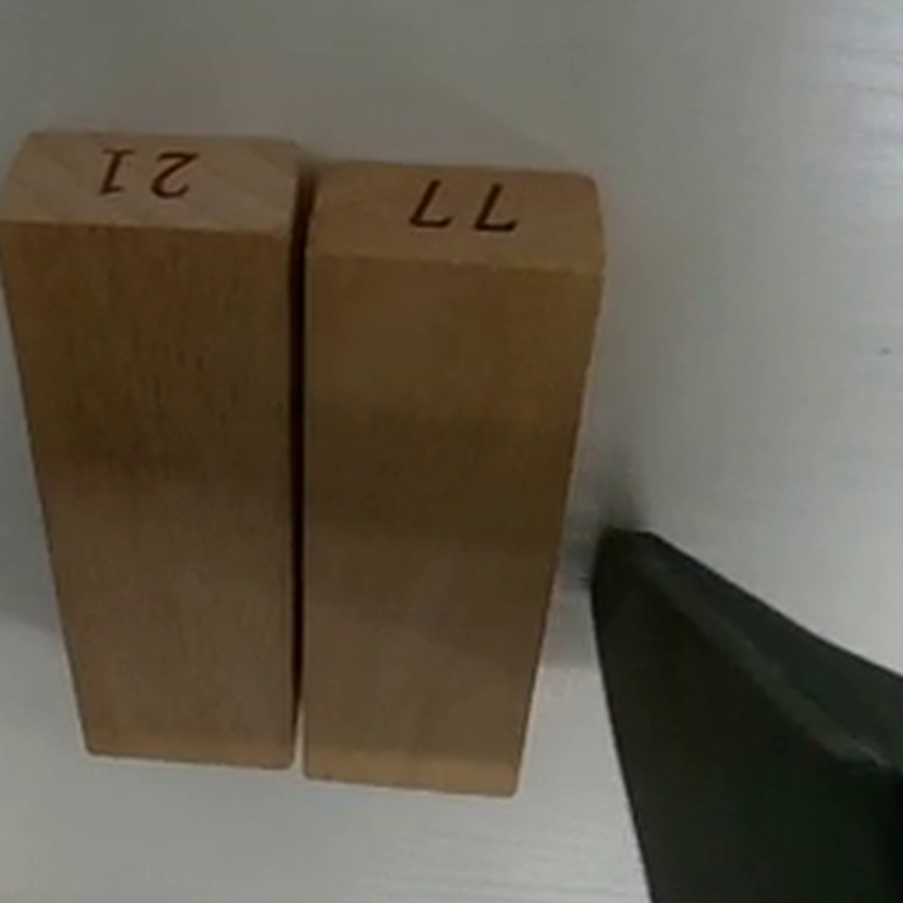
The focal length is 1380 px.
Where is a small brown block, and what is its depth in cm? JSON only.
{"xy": [453, 278], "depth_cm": 11.2}
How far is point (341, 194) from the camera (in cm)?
11.6
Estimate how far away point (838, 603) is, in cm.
14.9
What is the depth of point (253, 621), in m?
0.142
